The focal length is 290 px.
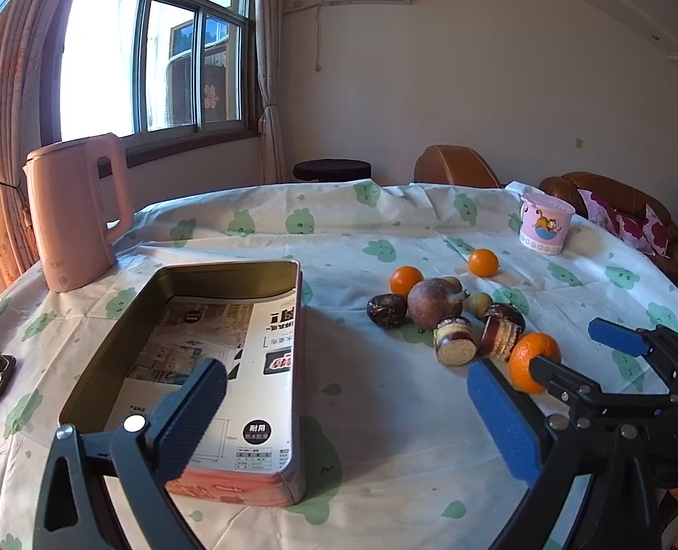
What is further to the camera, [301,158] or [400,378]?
[301,158]

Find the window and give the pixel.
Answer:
(129, 62)

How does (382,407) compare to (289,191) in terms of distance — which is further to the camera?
(289,191)

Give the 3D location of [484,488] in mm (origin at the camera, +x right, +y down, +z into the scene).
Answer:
(83, 123, 118)

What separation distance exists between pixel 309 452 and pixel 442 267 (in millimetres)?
273

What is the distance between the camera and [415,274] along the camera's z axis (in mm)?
287

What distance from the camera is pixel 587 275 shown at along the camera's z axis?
33.1cm

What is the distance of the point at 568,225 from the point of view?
37.0cm

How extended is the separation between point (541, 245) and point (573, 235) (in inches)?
3.80

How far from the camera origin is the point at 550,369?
5.12 inches

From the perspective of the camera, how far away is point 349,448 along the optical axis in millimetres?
153

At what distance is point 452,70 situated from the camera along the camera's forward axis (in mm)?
1884

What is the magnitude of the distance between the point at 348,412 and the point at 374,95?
2563 mm

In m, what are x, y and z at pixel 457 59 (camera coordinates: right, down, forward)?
(0.985, -1.835, 1.821)

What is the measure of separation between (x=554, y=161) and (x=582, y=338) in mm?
2760

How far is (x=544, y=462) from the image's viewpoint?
4.9 centimetres

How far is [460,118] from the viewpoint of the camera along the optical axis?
2.083m
